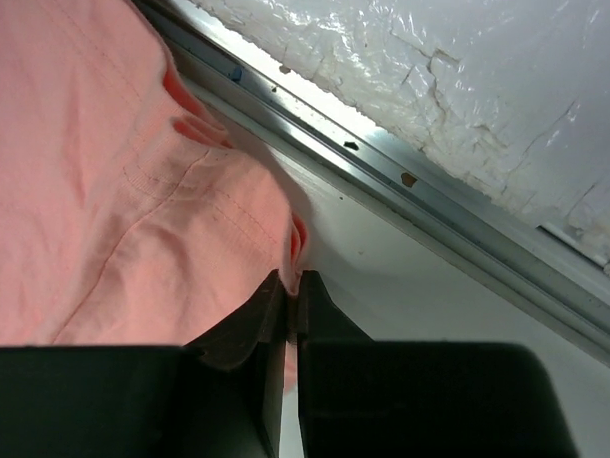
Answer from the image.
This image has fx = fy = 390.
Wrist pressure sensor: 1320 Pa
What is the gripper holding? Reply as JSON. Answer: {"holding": "pink cloth"}
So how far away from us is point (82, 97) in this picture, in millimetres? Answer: 154 mm
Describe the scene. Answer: A dark two-fingered gripper reaches in from the bottom, closed on the edge of a salmon-pink stitched fabric. The fabric lies on a smooth pale surface beside a diagonal metal rail. Beyond the rail is a rough, cracked whitish surface.
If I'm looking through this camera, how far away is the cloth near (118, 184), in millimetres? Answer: 150 mm
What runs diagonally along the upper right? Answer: It is a silvery metal rail or track with a few small dark specks on it.
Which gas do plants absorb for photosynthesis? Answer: Carbon dioxide
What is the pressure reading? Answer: 1320 Pa
